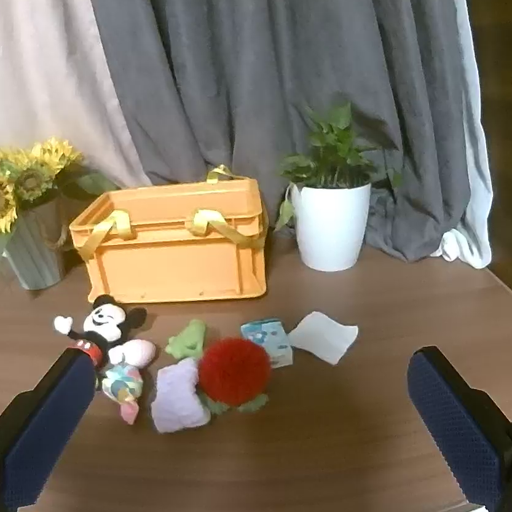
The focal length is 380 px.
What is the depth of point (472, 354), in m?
0.42
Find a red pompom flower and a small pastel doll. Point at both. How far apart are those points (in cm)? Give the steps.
Red pompom flower: at (235, 369), depth: about 36.9 cm
Small pastel doll: at (126, 378), depth: about 38.1 cm
Offset across the image: about 12.3 cm
Depth offset = 38.1 - 36.9 = 1.2 cm
Straight-line distance = sqrt(offset across the image^2 + depth offset^2) = sqrt(12.3^2 + 1.2^2) = 12.4 cm
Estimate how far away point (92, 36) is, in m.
0.65
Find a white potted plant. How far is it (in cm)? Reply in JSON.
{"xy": [332, 215], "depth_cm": 59.2}
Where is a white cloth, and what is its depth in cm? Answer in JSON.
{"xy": [324, 336], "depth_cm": 47.9}
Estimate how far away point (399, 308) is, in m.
0.53
